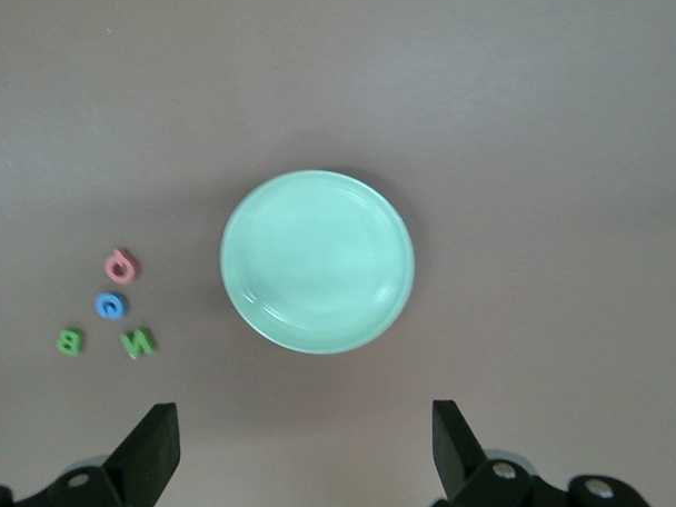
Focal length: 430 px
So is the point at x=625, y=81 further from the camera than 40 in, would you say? No
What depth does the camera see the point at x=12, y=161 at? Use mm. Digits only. 462
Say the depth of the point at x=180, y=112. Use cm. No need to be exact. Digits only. 44
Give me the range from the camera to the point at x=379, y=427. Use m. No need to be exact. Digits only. 0.53
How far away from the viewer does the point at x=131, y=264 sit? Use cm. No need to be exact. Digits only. 48
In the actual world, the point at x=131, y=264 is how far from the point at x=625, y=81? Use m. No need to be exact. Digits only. 0.54
